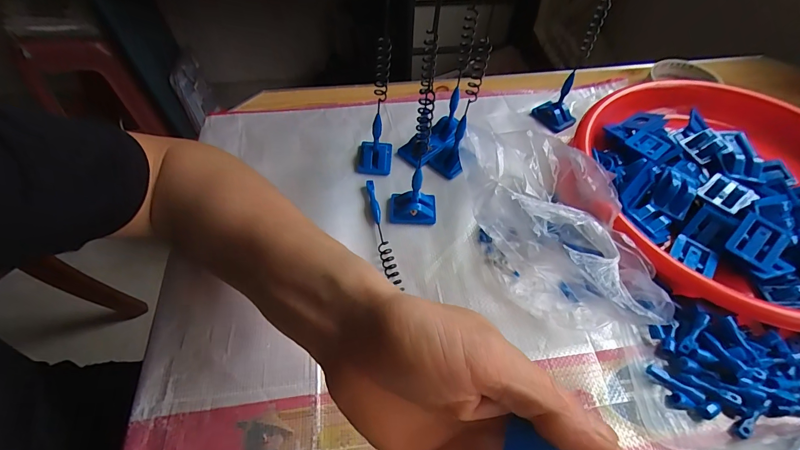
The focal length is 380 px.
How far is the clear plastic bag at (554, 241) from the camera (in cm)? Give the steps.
Opposite edges: (477, 126), (582, 329)
True size ≈ 19.9 cm
Size in the image = √((582 − 477)² + (329 − 126)²) = 229 px
Distance from the camera = focal length × true size / size in the image = 380 × 19.9 / 229 = 33.0 cm
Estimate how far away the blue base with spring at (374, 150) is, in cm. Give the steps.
Opposite edges: (386, 37), (372, 176)
True size ≈ 13.4 cm
Size in the image = √((386 − 372)² + (176 − 37)²) = 140 px
Distance from the camera = focal length × true size / size in the image = 380 × 13.4 / 140 = 36.4 cm
